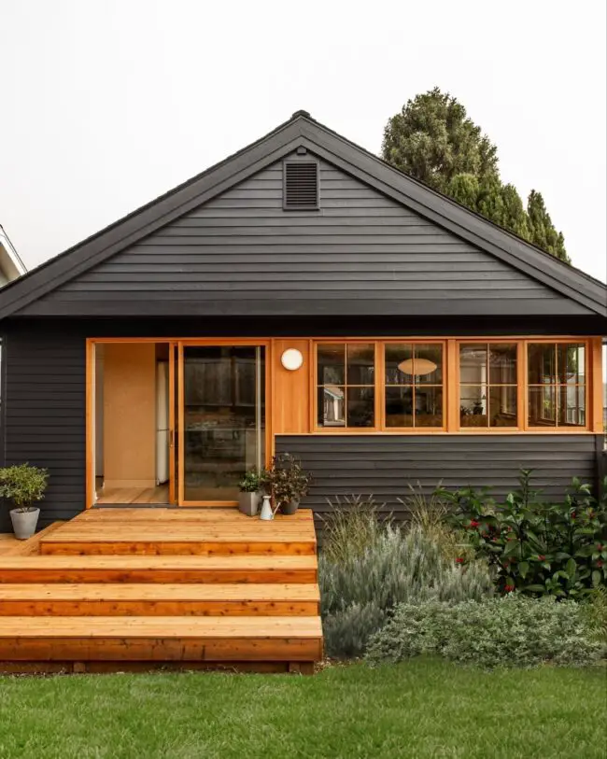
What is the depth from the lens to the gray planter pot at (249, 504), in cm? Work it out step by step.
Edge pixels: (249, 491), (249, 516)
True size across the line of sight ≈ 29.9 cm
Size in pixels = 516 - 491 = 25 px
Focal length ≈ 590 px
Depth = focal length * true size / size in pixels = 590 * 29.9 / 25 = 705.6 cm
